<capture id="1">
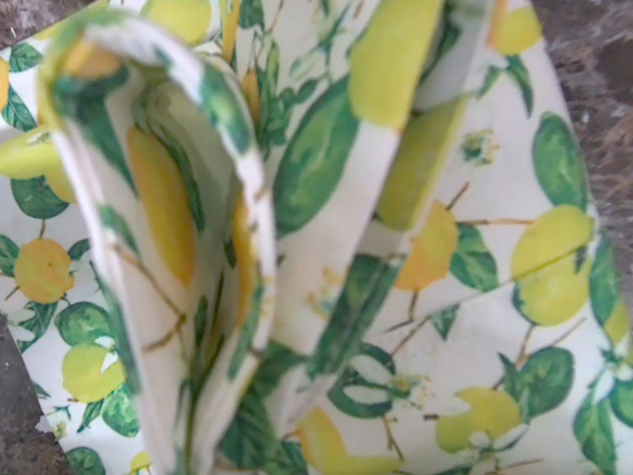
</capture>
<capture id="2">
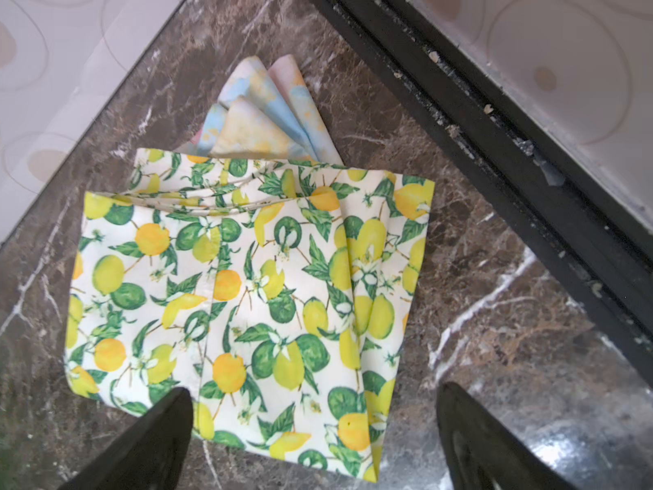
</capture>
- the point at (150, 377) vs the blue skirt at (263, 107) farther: The blue skirt at (263, 107)
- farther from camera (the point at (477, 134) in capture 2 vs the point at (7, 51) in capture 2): The point at (7, 51) in capture 2
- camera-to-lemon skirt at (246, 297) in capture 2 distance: 18.7 centimeters
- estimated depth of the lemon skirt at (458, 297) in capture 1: 14.9 centimeters
